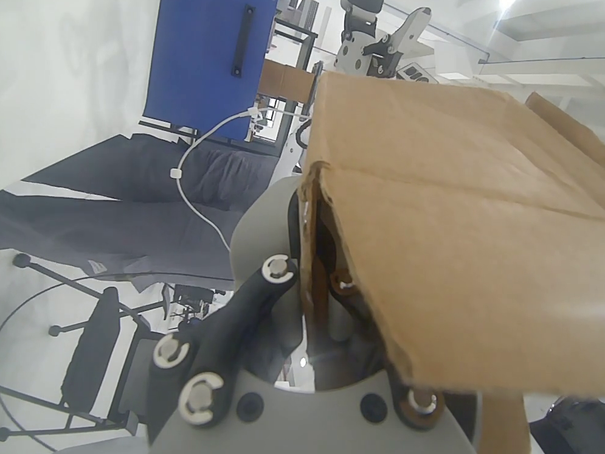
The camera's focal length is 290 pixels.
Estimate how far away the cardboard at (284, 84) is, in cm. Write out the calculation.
Actual size ≈ 8.1 cm
Opposite edges: (281, 97), (290, 66)
Size in the image = √((290 - 281)² + (97 - 66)²) = 32 px
Distance = focal length · actual size / size in the image = 290 · 8.1 / 32 = 73.4 cm
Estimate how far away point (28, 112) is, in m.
0.229
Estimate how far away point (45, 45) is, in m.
0.229
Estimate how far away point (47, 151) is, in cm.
26.8
